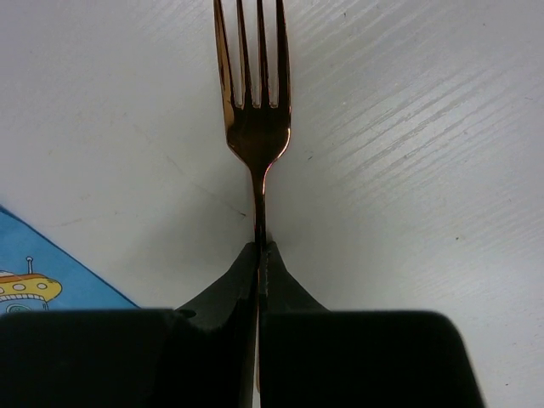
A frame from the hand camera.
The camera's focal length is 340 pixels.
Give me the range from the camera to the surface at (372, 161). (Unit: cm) 13.0 cm
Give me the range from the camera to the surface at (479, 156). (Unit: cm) 12.9 cm
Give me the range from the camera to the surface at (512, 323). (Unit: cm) 17.7 cm
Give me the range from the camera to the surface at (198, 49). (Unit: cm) 11.0 cm
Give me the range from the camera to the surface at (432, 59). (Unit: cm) 11.1 cm
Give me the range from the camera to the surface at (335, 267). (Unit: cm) 15.7 cm
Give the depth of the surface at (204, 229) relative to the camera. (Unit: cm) 14.6 cm
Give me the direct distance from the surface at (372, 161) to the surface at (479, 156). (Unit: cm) 4.1 cm
